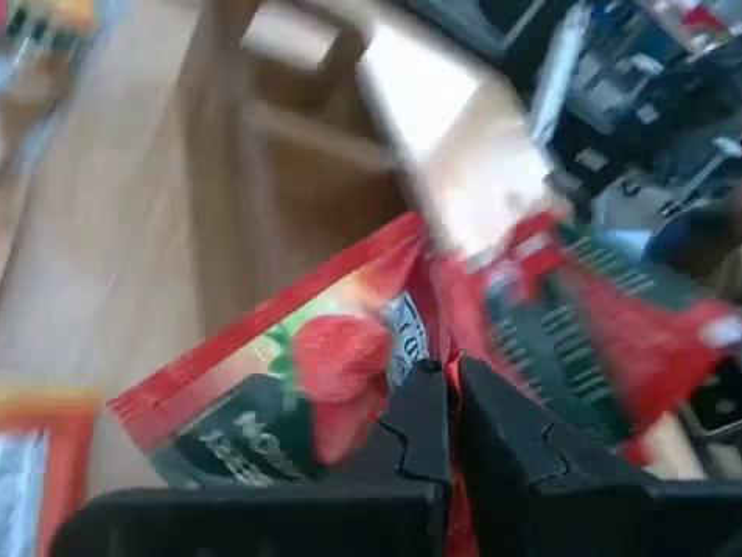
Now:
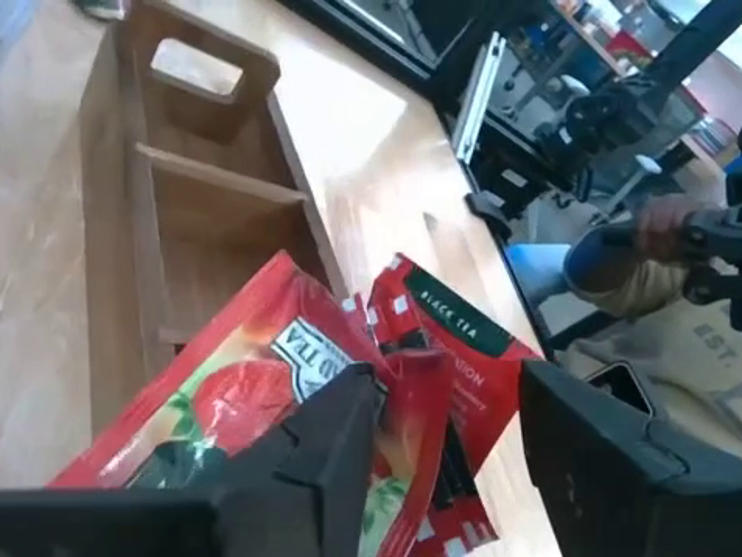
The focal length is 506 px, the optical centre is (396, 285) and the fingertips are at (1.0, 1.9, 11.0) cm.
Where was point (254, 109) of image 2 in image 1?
[342, 78]
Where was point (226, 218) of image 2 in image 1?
[321, 186]
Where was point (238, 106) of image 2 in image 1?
[327, 75]
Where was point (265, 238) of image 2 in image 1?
[355, 209]
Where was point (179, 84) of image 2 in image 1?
[269, 56]
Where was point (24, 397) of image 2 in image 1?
[139, 362]
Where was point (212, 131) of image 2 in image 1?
[301, 101]
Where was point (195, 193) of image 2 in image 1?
[293, 158]
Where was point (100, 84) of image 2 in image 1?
[199, 58]
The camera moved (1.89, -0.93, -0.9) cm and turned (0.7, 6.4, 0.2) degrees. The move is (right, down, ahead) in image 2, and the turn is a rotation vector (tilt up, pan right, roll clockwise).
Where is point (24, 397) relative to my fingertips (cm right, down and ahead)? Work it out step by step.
Same point in image 1: (139, 362)
Lens distortion: small, but the parallax is too slight for a reliable depth
Depth by eye ~ 14.8 cm
Right of the camera = (x - centre x) * depth / focal length = (24 - 396) * 14.8 / 506 = -10.9 cm
Down from the camera = (y - centre y) * depth / focal length = (397 - 285) * 14.8 / 506 = 3.3 cm
Offset = (right, down, depth) - fingertips = (-10.9, 3.3, 14.8) - (1.0, 1.9, 11.0) = (-11.9, 1.4, 3.8) cm
Between the fingers? no
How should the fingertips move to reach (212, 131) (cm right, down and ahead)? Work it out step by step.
Same point in image 1: (301, 101)
Lens distortion: small
Corrected for the turn = (301, 101) rotated by (-0.7, -6.4, -0.2) degrees = (241, 103)
Shift in x = 241 - 212 = 29 px
Pixels from centre = 241 - 396 = -155 px
Depth = (focal length * move right - pixels from centre * move ahead) / shift = (506 * 1.89 - (-155) * (-0.9)) / 29 = (956.34 - 139.5) / 29 = 816.84 / 29 = 28.2 cm
Right of the camera = (x - centre x) * depth / focal length = (212 - 396) * 28.2 / 506 = -10.3 cm
Down from the camera = (y - centre y) * depth / focal length = (131 - 285) * 28.2 / 506 = -8.6 cm
Offset = (right, down, depth) - fingertips = (-10.3, -8.6, 28.2) - (1.0, 1.9, 11.0) = (-11.3, -10.5, 17.2) cm
Between the fingers? no
